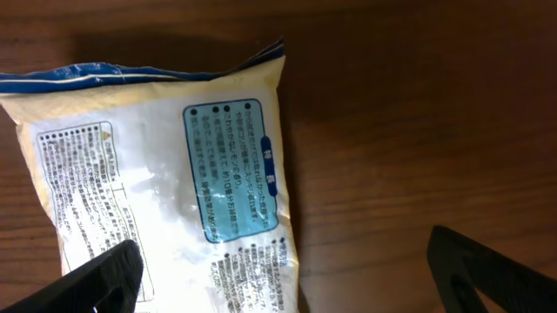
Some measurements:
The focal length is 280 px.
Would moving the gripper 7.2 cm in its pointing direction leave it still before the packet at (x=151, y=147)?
No.
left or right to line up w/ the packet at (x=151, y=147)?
Left.
